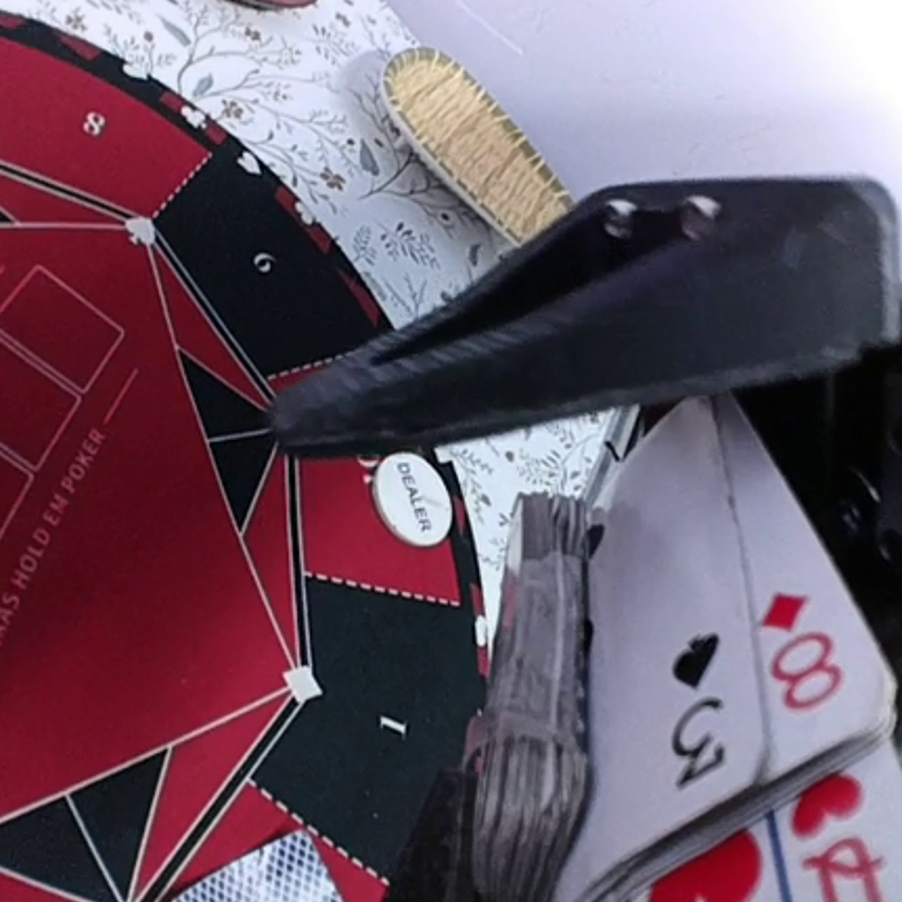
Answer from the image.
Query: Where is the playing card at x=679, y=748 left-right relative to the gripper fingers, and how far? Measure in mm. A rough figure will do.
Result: 17 millimetres right
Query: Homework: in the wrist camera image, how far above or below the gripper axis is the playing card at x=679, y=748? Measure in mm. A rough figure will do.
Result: 26 millimetres up
